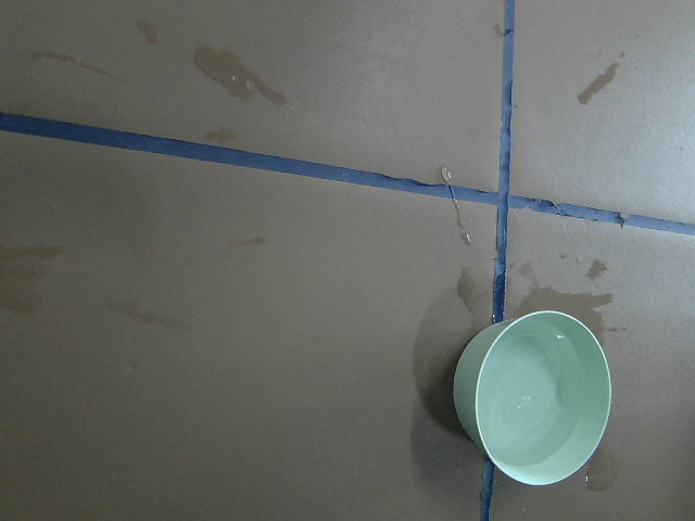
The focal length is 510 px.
the bowl at [532, 379] distance from lens ... 388 mm.
object width the bowl at [532, 379] ... 118 mm.
